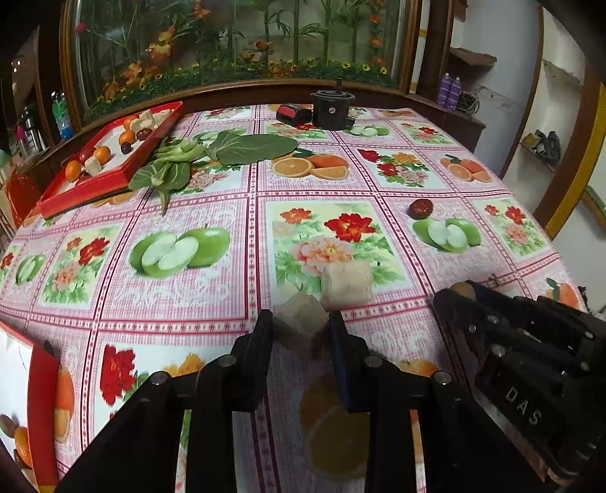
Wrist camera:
Farther one, point x=127, y=410 or the tablecloth at x=189, y=296?
the tablecloth at x=189, y=296
Point x=230, y=162 further away than the pale cut chunk at x=347, y=280?
yes
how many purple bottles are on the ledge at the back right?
two
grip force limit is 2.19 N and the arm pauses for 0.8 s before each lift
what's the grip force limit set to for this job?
the grip force limit is set to 2.19 N.
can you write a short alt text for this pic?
robot gripper reaching over a fruit-and-flower patterned tablecloth
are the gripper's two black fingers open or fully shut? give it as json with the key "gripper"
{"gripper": "open"}
